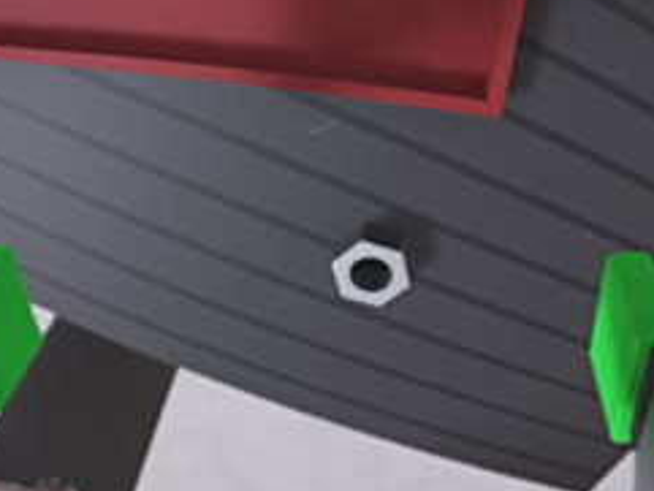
In this photo, does the nut near (370,280) lie less than 0.087 meters from the point the shot was taken from? Return a boolean.
false

What distance separates the point at (438,6) from the camera? Roughly is fine.
approximately 0.15 meters

How far away does the point at (278,199) sit from the point where this was shot? Roughly is fine.
approximately 0.19 meters

Depth comparison between the point at (573,405) and the point at (61,61): which is farther?
the point at (573,405)

Report the depth value at the point at (348,481). Roughly is fine.
approximately 1.31 meters

